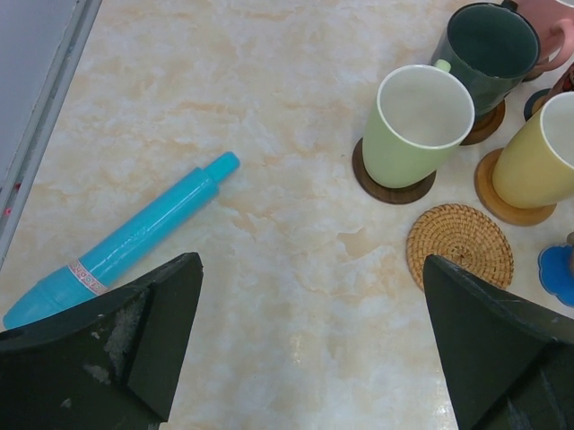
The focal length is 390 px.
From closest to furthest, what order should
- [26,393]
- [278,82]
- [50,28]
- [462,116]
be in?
1. [26,393]
2. [462,116]
3. [278,82]
4. [50,28]

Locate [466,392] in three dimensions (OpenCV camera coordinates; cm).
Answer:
(5.0, 5.0, 10.5)

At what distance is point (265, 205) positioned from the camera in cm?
39.0

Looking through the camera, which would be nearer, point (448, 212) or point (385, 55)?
point (448, 212)

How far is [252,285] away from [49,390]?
0.298 meters

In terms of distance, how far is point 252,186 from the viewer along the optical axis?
15.61 inches

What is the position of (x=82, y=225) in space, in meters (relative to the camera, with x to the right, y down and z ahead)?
(-0.194, 0.010, 0.379)

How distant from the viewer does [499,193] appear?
0.386 metres

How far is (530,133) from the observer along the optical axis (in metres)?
0.314

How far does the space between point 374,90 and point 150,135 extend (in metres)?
0.252

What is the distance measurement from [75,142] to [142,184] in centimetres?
8.6

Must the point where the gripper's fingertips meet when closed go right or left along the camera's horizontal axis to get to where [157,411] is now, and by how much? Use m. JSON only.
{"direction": "left", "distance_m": 0.045}

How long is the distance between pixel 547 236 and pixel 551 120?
0.405 ft

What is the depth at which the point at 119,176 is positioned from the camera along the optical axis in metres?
0.397

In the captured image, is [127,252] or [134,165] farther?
[134,165]

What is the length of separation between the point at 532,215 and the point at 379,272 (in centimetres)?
17.4

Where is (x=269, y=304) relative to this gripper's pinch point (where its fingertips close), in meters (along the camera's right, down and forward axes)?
(-0.024, 0.063, 0.209)

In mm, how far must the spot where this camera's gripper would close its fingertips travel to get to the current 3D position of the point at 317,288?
221

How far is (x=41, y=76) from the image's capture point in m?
0.469

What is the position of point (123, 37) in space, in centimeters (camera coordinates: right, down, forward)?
(-18.9, -20.6, 45.6)

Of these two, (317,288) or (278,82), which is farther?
(278,82)

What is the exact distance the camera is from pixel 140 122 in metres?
0.419

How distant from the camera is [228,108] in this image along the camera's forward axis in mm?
427

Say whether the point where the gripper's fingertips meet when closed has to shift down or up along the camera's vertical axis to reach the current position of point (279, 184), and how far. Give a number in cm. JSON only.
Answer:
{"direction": "up", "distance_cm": 5.1}

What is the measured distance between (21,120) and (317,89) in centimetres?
33.7

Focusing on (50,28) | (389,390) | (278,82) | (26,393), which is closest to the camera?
(26,393)

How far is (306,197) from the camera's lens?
1.291 ft
